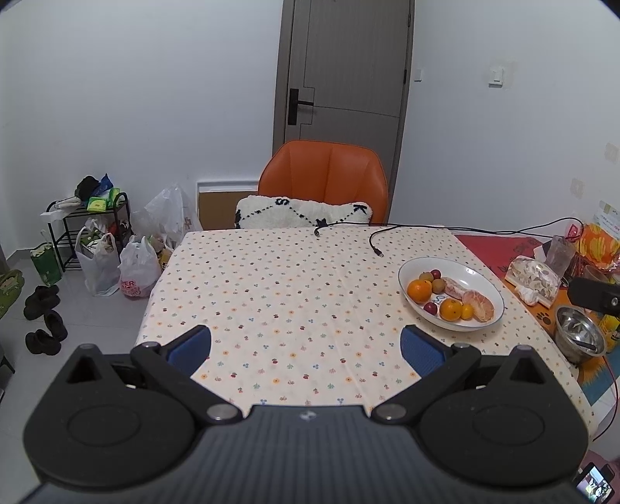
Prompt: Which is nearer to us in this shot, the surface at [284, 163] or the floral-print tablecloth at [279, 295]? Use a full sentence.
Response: Of the surface at [284, 163] and the floral-print tablecloth at [279, 295], the lower depth value goes to the floral-print tablecloth at [279, 295].

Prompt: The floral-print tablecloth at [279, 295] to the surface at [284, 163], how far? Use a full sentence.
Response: The vector from the floral-print tablecloth at [279, 295] to the surface at [284, 163] has a length of 27.1 in.

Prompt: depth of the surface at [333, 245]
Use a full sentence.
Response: The z-distance from the camera to the surface at [333, 245] is 24.8 in.

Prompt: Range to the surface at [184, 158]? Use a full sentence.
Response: The surface at [184, 158] lies at roughly 63.5 in from the camera.

